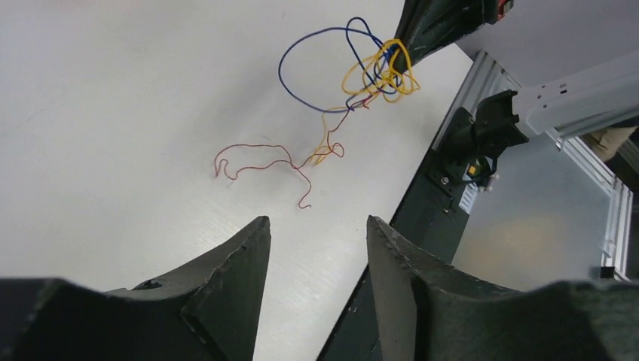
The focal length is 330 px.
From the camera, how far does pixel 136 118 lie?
40.2cm

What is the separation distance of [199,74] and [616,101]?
0.546 m

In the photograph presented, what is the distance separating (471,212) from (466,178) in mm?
64

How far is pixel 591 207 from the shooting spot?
778 millimetres

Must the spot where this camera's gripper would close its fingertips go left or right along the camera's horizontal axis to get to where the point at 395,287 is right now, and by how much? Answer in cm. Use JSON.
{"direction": "right", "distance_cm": 2.1}

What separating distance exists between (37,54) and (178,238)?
0.268 m

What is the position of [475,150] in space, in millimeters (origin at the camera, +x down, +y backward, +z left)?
(-57, -566, -263)

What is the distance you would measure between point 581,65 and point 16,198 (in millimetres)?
981

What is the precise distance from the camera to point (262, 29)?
1.690 feet

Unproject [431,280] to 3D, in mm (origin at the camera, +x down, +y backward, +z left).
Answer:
(23, -76, -25)

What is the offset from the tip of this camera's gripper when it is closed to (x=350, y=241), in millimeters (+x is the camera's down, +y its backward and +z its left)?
(68, -333, -39)

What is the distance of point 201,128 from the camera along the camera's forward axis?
0.434 meters

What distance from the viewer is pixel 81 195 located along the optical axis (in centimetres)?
35.8

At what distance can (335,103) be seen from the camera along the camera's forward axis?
0.536 metres

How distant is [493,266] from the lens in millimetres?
594

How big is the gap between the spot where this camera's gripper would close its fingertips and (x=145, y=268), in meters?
0.305

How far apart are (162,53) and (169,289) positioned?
0.460m

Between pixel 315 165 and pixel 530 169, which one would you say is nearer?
pixel 315 165

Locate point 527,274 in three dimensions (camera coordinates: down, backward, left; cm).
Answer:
(17.6, -62.6, -39.2)

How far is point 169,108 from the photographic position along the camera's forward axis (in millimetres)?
423

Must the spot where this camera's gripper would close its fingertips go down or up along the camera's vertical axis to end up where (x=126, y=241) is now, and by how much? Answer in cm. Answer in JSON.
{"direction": "down", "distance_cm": 4.8}

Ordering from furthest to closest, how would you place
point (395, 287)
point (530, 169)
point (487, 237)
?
point (530, 169)
point (487, 237)
point (395, 287)

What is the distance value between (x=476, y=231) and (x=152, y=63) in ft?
1.931

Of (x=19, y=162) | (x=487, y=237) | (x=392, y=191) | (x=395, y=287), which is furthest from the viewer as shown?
(x=487, y=237)

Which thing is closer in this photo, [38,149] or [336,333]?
[38,149]

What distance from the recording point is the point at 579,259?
0.708 metres

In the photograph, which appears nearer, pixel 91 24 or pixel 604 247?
pixel 91 24
